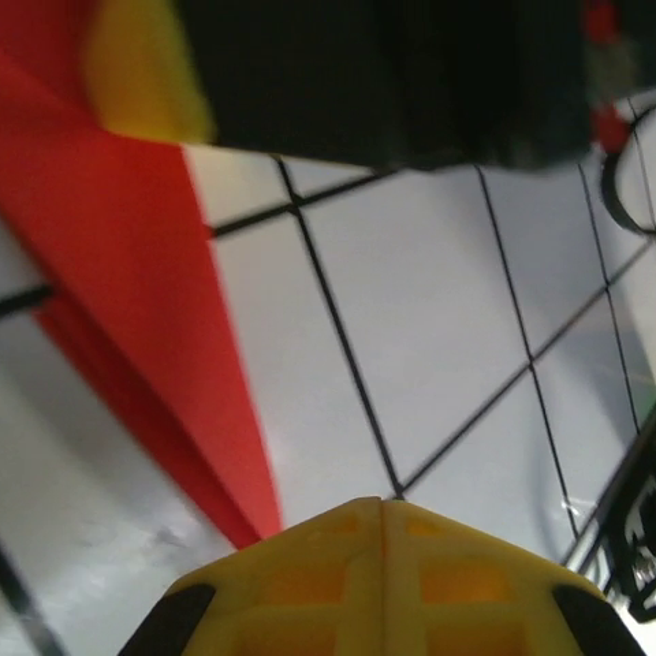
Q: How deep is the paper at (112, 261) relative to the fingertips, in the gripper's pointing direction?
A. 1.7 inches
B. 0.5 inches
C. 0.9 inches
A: A.
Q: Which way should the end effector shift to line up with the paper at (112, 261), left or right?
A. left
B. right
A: A.
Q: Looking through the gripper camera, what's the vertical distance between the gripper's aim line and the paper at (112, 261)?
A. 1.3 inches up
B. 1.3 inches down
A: A.
